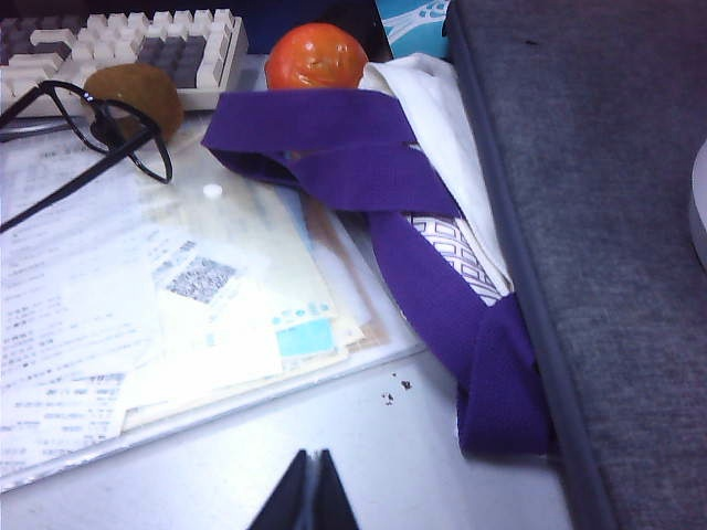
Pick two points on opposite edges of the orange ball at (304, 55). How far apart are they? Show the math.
Actual size ~ 7.4 cm
Edge pixels: (268, 56), (367, 54)
Size in pixels = sqrt((367 - 268)**2 + (56 - 54)**2) = 99 px
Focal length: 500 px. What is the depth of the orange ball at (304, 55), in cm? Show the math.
Distance = focal length * actual size / size in pixels = 500 * 7.4 / 99 = 37.4 cm
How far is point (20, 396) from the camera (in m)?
0.224
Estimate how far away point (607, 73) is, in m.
0.301
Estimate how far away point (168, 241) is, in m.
0.299
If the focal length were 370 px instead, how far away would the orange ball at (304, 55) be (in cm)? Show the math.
Distance = focal length * actual size / size in pixels = 370 * 7.4 / 99 = 27.7 cm
